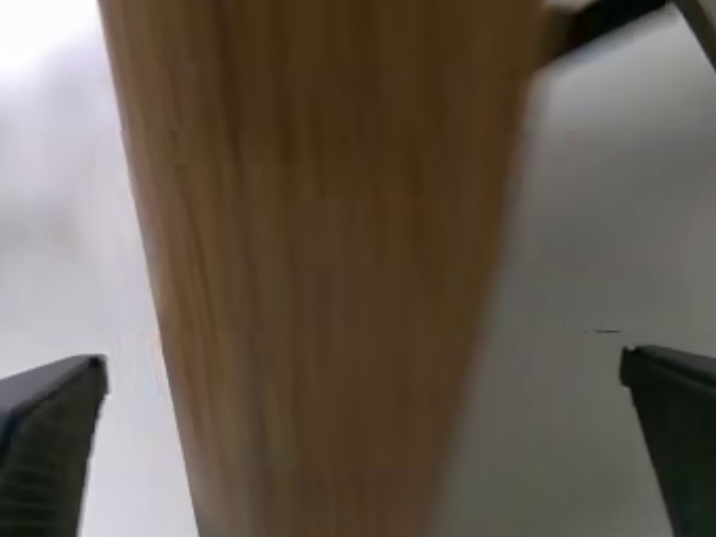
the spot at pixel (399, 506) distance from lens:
10 cm
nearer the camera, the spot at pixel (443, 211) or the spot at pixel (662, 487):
the spot at pixel (443, 211)
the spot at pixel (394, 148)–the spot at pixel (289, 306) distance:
2 cm
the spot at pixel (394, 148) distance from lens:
7 cm
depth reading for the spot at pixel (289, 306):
8 cm
